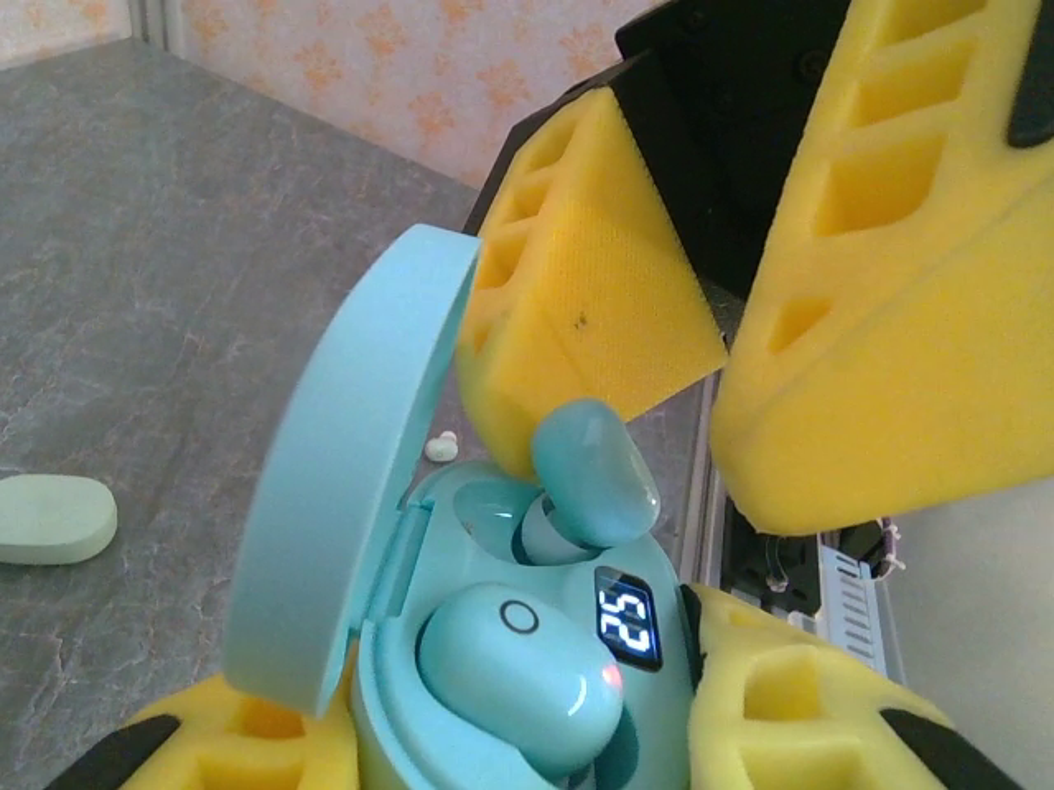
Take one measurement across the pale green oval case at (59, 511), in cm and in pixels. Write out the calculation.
Physical size ≈ 4.4 cm
Edge pixels: (59, 474), (59, 565)
Size in the image = 565 - 474 = 91 px
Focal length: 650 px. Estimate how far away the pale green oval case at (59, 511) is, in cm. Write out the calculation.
Distance from the camera = focal length * physical size / size in the image = 650 * 4.4 / 91 = 31.4 cm
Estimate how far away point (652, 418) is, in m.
0.529
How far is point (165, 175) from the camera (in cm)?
55.8
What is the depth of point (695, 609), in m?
0.086
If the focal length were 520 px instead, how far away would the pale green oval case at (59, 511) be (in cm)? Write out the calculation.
Distance from the camera = focal length * physical size / size in the image = 520 * 4.4 / 91 = 25.1 cm
